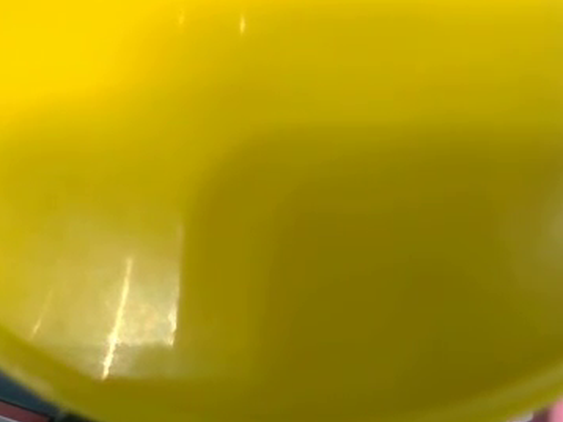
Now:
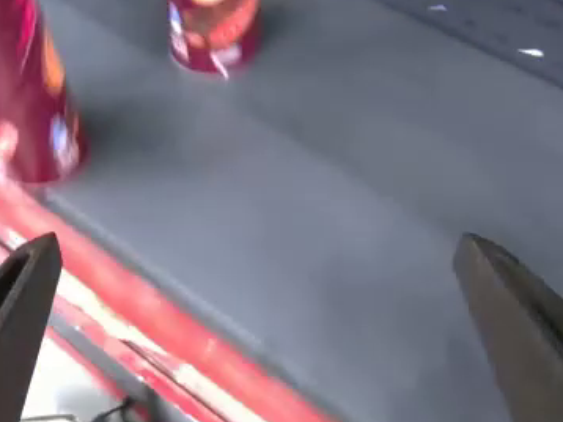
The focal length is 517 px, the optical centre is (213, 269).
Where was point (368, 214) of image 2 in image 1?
out of view
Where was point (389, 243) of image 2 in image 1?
out of view
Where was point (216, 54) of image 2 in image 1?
out of view
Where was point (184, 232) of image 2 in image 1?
out of view
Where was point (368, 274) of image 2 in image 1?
out of view
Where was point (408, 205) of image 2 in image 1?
out of view
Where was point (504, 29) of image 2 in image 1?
out of view
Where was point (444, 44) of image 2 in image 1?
out of view
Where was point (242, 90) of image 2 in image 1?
out of view
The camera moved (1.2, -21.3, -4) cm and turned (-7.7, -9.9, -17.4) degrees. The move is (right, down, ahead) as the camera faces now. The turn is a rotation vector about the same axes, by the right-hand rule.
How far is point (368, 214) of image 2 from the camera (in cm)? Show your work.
Match in image 1: out of view, so can't triangulate
Estimated depth ~ 33.4 cm
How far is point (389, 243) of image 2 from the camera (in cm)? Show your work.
Match in image 1: out of view, so can't triangulate
Estimated depth ~ 32.5 cm
